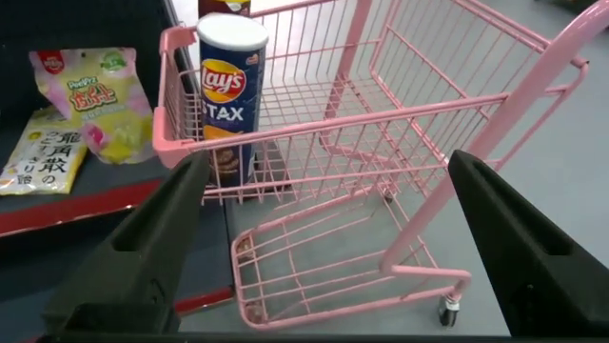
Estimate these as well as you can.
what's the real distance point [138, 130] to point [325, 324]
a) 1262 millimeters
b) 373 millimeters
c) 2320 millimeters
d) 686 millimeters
d

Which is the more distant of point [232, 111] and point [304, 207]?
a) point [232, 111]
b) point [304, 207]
b

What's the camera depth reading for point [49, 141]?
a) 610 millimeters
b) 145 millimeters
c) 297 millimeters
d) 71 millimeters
a

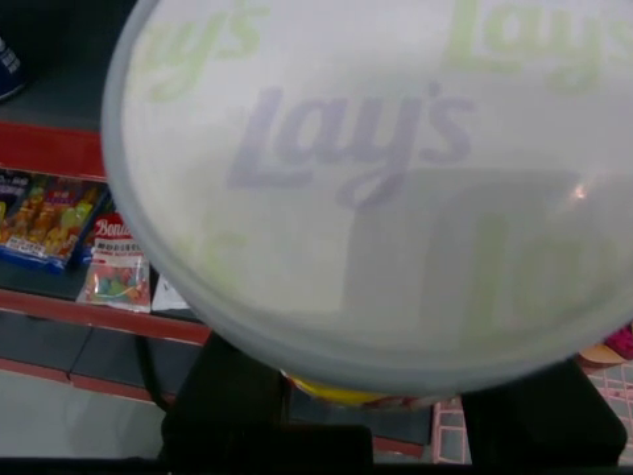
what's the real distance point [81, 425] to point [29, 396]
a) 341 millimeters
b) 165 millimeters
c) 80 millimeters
b

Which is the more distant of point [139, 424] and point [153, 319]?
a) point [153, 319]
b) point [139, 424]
b

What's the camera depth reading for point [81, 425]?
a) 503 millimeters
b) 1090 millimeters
b

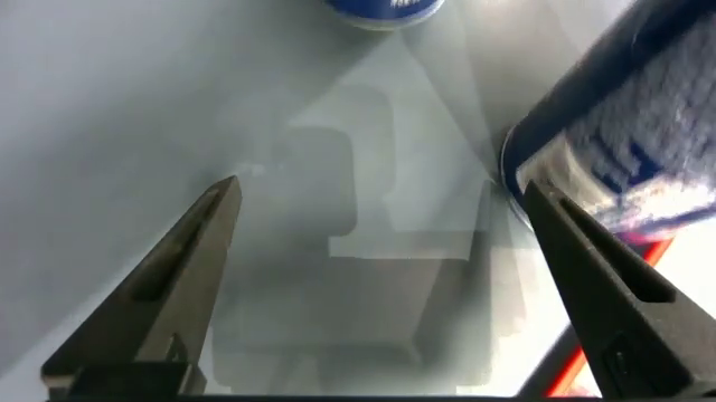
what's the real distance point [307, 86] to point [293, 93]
6 millimeters.

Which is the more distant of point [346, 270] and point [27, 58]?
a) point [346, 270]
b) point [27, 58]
b

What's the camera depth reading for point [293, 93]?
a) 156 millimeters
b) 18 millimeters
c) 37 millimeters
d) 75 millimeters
a

